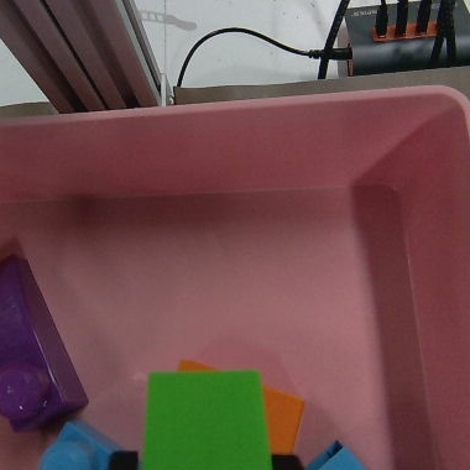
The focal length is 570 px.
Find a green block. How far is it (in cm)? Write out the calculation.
Position in the image: (204, 422)
Edges: (145, 421), (266, 421)
Span in pixels = 266 − 145 = 121 px
Actual span ≈ 3.2 cm
Distance from the camera = focal length × actual span ÷ span in pixels = 570 × 3.2 ÷ 121 = 15.1 cm
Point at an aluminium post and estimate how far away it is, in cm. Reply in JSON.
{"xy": [38, 5], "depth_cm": 24.9}
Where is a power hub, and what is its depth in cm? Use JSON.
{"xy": [402, 34], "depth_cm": 44.5}
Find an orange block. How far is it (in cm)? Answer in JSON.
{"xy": [288, 413], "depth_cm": 27.1}
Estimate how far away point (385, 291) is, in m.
0.312
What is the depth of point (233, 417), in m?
0.152
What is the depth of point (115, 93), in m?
0.325
